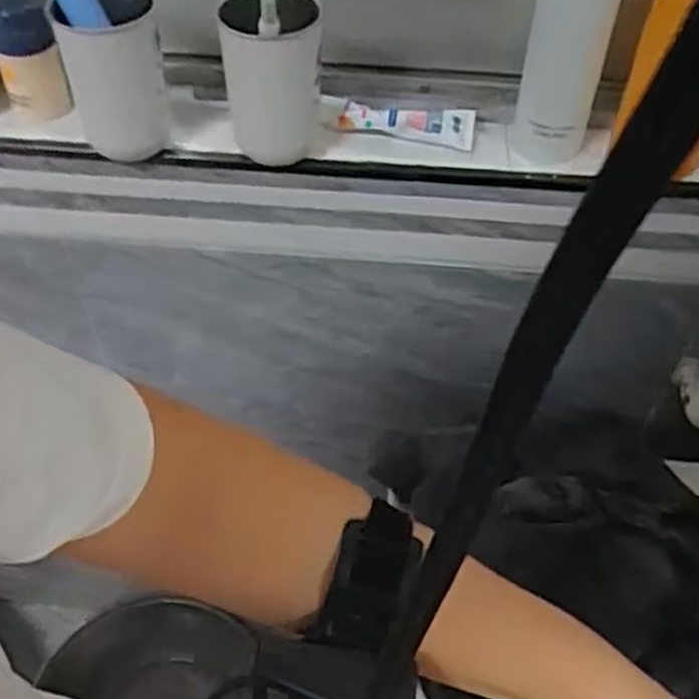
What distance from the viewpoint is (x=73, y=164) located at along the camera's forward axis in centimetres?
70.4

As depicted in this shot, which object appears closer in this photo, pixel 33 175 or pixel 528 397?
pixel 528 397

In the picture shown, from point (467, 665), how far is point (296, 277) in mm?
505

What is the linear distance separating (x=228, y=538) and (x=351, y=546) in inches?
2.22

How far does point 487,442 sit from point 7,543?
0.240 meters

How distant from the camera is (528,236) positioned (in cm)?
73.7

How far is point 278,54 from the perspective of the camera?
0.607 m

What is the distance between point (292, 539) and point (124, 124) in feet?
1.392

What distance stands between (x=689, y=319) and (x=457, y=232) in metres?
0.279

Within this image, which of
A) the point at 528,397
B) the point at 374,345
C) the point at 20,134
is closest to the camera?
the point at 528,397

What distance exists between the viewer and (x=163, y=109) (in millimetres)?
683

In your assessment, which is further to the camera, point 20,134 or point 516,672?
point 20,134

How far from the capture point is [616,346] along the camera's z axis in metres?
0.873

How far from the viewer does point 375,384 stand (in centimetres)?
89.5

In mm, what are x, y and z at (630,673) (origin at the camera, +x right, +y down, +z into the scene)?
(119, 137, 335)

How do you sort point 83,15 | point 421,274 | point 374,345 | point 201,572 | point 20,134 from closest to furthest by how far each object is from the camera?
point 201,572 < point 83,15 < point 20,134 < point 421,274 < point 374,345

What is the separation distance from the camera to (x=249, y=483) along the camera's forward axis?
0.367 meters

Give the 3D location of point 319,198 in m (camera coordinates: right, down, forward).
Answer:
(-0.026, -0.134, 0.717)

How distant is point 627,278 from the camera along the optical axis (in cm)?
78.1

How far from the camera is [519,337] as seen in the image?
0.086m

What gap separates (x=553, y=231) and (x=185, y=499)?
0.484m

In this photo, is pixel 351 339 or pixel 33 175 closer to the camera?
pixel 33 175

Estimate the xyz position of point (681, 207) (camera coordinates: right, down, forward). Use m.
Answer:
(0.287, -0.123, 0.694)
